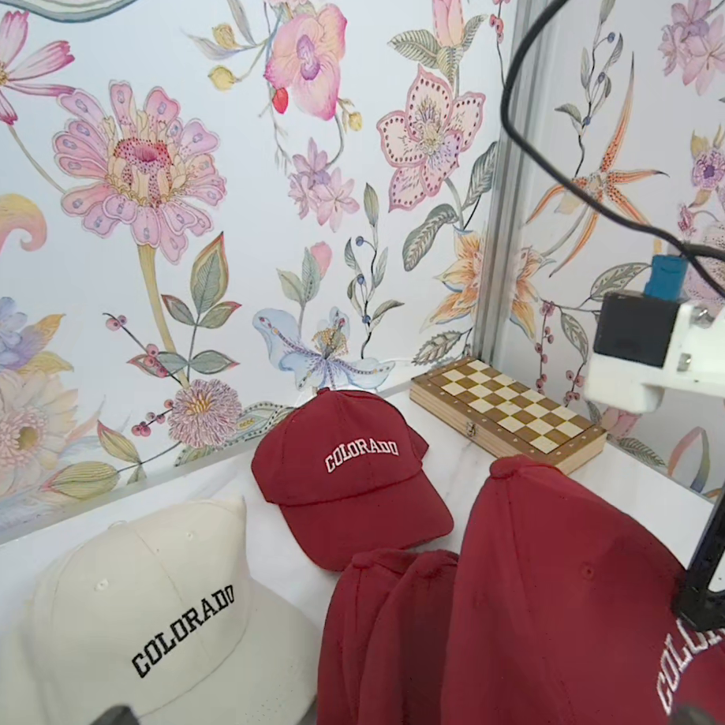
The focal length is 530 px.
If the maroon cap near (336,465) were moved to the other side of the cream fabric cap near (152,627), which way would it travel in the picture, right or left?
Left.

A person stands across from the camera looking straight at it. To that person, is the maroon cap near (336,465) on the left or right side of the cream fabric cap near (152,627)?
Left.

